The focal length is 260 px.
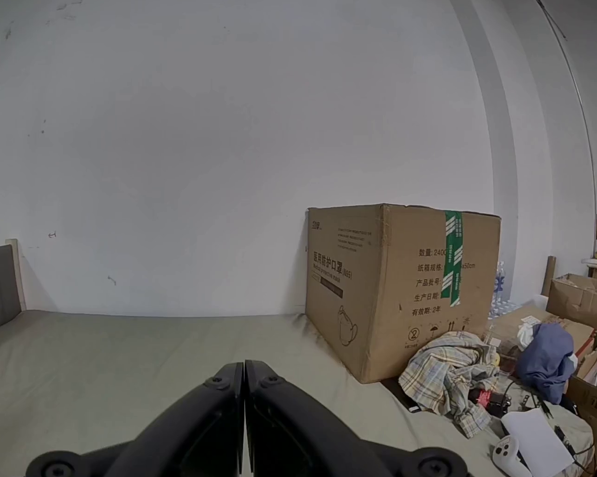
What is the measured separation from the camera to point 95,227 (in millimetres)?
929

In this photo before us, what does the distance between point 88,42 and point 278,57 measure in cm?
101.2

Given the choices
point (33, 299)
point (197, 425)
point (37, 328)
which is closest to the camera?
point (197, 425)

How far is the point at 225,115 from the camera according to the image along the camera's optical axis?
104.6 centimetres

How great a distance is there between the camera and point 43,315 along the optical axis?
2.593 feet

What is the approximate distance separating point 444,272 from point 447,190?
2.860ft

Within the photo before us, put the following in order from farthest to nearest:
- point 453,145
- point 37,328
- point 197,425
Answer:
point 453,145
point 37,328
point 197,425

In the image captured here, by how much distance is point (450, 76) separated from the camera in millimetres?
1344

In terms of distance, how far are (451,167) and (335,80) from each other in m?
0.808

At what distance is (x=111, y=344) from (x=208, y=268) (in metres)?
0.516

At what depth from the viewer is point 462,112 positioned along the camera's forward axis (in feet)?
4.520

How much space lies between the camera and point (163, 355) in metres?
0.717

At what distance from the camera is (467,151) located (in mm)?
1399

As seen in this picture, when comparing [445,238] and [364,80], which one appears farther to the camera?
[364,80]

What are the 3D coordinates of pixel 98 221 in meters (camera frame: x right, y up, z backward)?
(-0.874, 0.084, -0.931)

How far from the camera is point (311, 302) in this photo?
114.5 centimetres

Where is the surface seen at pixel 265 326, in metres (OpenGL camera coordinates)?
(-0.131, -0.365, -1.045)

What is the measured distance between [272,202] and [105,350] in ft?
2.898

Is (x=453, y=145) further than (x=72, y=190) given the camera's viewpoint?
Yes

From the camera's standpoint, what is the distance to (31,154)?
0.786m

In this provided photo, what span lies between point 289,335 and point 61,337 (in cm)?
90.4

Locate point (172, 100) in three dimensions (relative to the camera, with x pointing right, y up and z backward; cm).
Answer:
(-52.9, 62.7, -97.6)

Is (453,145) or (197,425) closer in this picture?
(197,425)
